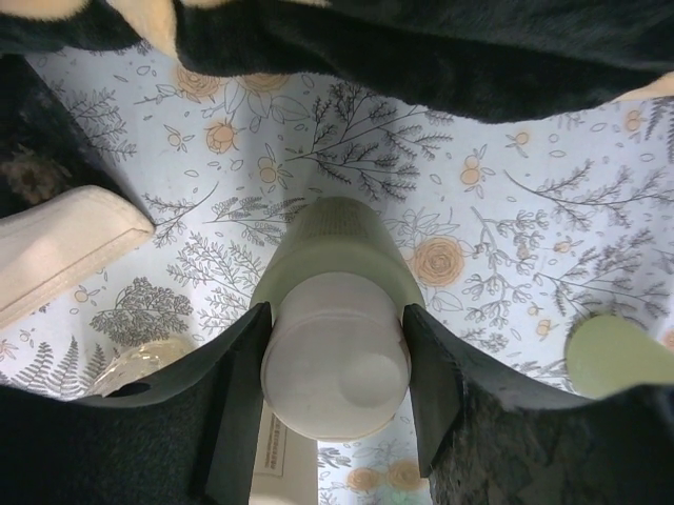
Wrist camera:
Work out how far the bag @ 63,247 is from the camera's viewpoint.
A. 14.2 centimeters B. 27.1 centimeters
B. 27.1 centimeters

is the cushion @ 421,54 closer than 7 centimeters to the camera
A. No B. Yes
A. No

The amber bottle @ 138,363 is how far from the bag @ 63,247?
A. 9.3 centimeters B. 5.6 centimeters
A. 9.3 centimeters

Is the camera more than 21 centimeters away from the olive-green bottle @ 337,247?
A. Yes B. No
B. No

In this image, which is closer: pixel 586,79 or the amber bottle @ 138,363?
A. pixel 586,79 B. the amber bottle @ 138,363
A. pixel 586,79

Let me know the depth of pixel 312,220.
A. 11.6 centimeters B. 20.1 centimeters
B. 20.1 centimeters

